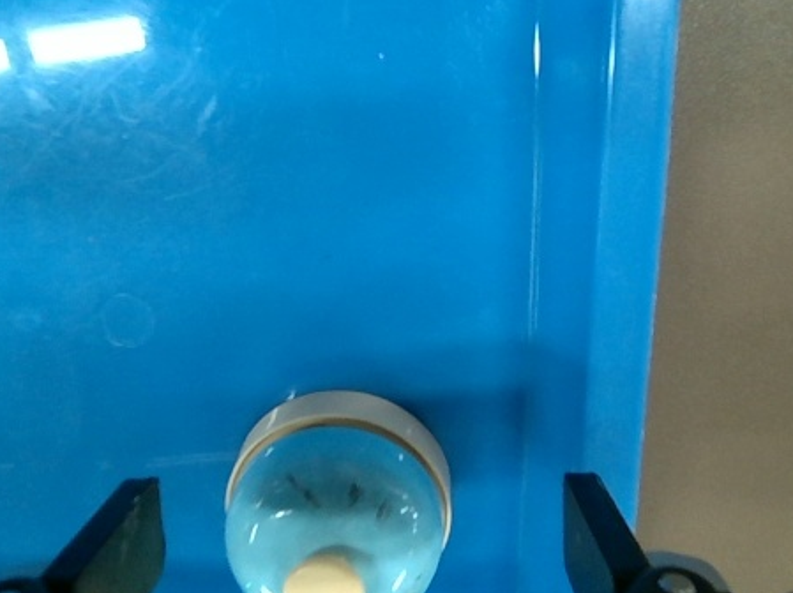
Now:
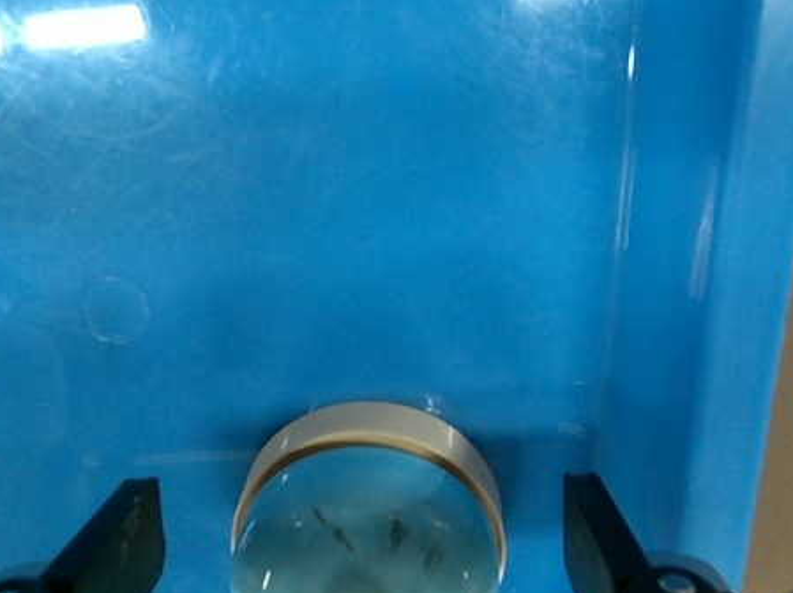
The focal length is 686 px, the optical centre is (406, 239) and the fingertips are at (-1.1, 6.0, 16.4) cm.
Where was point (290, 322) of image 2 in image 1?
[270, 325]
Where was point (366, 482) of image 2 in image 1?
[331, 454]
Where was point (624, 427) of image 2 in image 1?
[544, 385]
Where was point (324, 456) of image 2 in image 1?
[297, 435]
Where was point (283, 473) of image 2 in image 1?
[266, 450]
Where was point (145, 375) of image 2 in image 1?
[152, 375]
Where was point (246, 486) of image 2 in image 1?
[238, 460]
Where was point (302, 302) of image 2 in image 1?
[279, 309]
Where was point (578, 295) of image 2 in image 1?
[503, 287]
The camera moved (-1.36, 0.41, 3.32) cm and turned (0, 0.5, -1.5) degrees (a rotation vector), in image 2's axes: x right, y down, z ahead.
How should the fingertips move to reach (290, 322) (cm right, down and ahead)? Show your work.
Match in image 1: (270, 325)
Lens distortion: small
Without the rotation = (270, 325) rotated by (0, -0.5, 1.5) degrees = (262, 321)
Parallax in x = 262 - 290 = -28 px
Pixels from centre = 262 - 406 = -144 px
Depth = (focal length * move right - pixels from centre * move ahead) / parallax = (686 * (-1.36) - (-144) * 3.32) / (-28) = (-932.96 - (-478.08)) / (-28) = -454.88 / (-28) = 16.2 cm
Right of the camera = (x - centre x) * depth / focal length = (290 - 406) * 16.2 / 686 = -2.7 cm
Down from the camera = (y - centre y) * depth / focal length = (322 - 239) * 16.2 / 686 = 2.0 cm
From the fingertips = (right, down, depth) - fingertips = (-2.7, 2.0, 16.2) - (-1.1, 6.0, 16.4) = (-1.6, -4.0, -0.2) cm
Between the fingers? no
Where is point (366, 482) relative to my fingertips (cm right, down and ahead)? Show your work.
Match in image 1: (331, 454)
Lens distortion: small
Without the rotation = (331, 454) rotated by (0, -0.5, 1.5) degrees = (319, 452)
Parallax in x = 319 - 366 = -47 px
Pixels from centre = 319 - 406 = -87 px
Depth = (focal length * move right - pixels from centre * move ahead) / parallax = (686 * (-1.36) - (-87) * 3.32) / (-47) = (-932.96 - (-288.84)) / (-47) = -644.12 / (-47) = 13.7 cm
Right of the camera = (x - centre x) * depth / focal length = (366 - 406) * 13.7 / 686 = -0.8 cm
Down from the camera = (y - centre y) * depth / focal length = (482 - 239) * 13.7 / 686 = 4.9 cm
From the fingertips = (right, down, depth) - fingertips = (-0.8, 4.9, 13.7) - (-1.1, 6.0, 16.4) = (0.3, -1.1, -2.7) cm
Between the fingers? maybe
